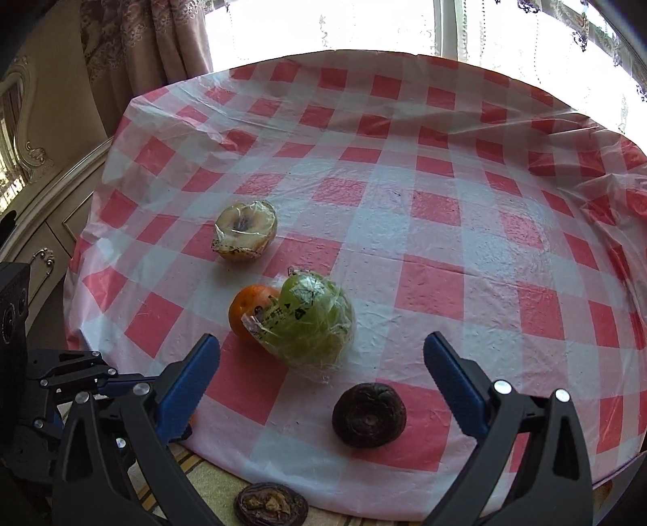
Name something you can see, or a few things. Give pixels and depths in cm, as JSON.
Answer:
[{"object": "dark wrinkled fruit", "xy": [369, 415], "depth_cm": 11.5}]

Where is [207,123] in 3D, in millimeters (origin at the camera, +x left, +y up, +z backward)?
(216, 269, -378)

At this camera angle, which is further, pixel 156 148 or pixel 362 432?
pixel 156 148

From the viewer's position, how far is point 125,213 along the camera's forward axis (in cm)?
30.5

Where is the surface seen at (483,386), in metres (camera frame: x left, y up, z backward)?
(-0.055, -0.041, -0.065)

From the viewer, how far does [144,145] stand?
1.010ft

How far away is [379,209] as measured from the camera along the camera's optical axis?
0.850ft

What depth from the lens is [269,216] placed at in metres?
0.216

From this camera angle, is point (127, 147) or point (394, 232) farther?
point (127, 147)

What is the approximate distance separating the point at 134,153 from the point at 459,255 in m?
0.487

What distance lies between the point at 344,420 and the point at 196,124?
48.6cm

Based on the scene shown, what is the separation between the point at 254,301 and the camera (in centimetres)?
15.6

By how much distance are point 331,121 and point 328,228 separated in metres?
0.294

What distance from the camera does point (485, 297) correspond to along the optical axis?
0.176 meters

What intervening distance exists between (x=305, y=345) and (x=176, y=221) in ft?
0.881

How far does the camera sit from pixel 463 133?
1.195 ft

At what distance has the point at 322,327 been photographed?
0.129m

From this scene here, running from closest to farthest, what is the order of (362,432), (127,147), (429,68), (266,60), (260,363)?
(362,432) < (260,363) < (127,147) < (429,68) < (266,60)
